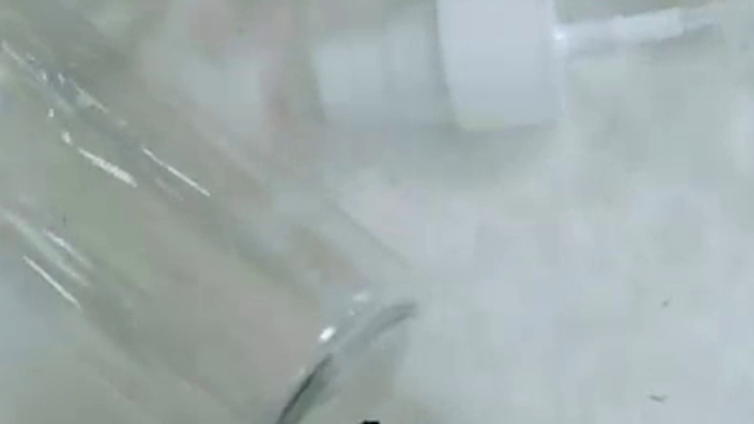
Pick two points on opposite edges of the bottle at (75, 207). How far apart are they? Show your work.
True span ≈ 4.1 cm
Opposite edges: (14, 285), (160, 103)
Apparent span = sqrt((160 - 14)^2 + (285 - 103)^2) = 233 px
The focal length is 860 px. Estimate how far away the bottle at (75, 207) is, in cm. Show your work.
Depth = focal length * true span / apparent span = 860 * 4.1 / 233 = 15.1 cm
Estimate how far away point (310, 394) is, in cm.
14.2
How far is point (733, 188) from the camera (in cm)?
13.4
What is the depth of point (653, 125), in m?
0.136
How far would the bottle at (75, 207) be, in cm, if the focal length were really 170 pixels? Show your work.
Depth = focal length * true span / apparent span = 170 * 4.1 / 233 = 3.0 cm
